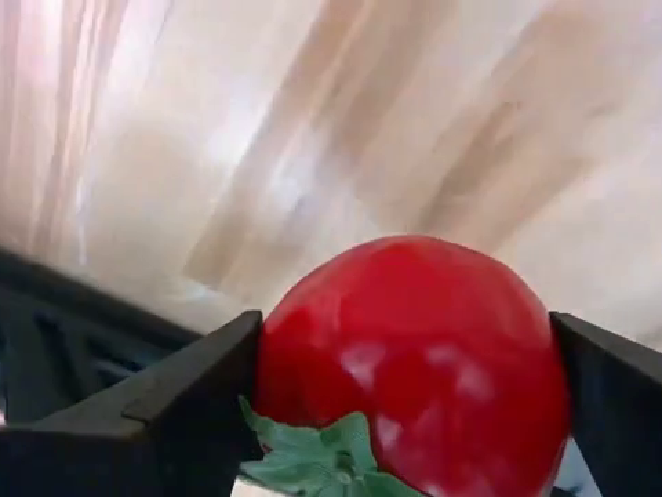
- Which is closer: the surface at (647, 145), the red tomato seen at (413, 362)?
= red tomato seen at (413, 362)
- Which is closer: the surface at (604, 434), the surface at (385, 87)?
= surface at (604, 434)
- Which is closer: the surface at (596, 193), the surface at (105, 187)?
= surface at (596, 193)
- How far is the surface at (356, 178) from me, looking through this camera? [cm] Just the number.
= 14.9
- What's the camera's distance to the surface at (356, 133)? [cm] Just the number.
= 13.9
